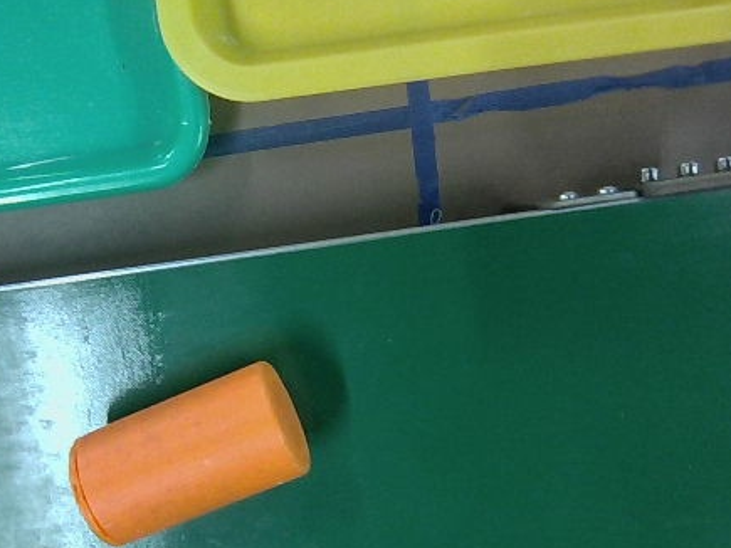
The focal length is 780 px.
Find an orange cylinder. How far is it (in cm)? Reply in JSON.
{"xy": [222, 442], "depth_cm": 28.8}
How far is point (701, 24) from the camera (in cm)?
31.1
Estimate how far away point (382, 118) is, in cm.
35.1
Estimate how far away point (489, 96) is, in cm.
34.7
